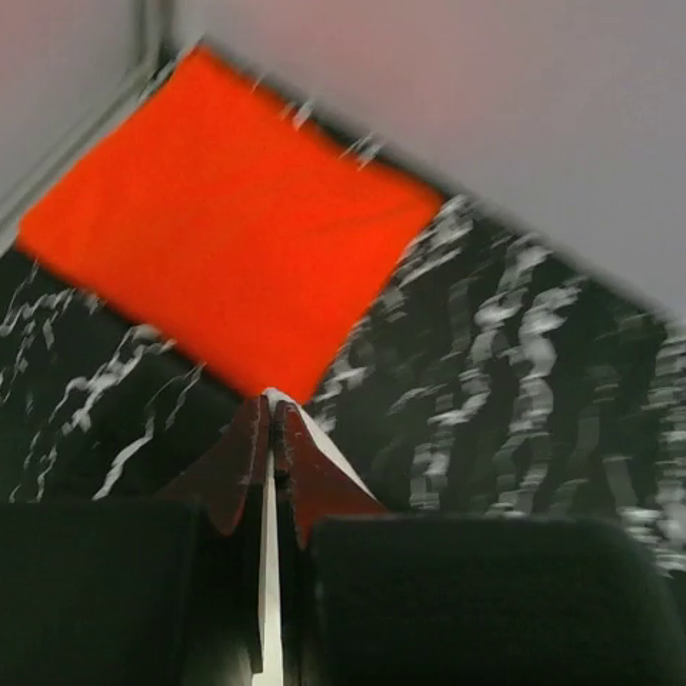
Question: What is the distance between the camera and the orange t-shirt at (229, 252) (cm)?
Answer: 38.5

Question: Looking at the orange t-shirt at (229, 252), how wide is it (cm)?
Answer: 22.6

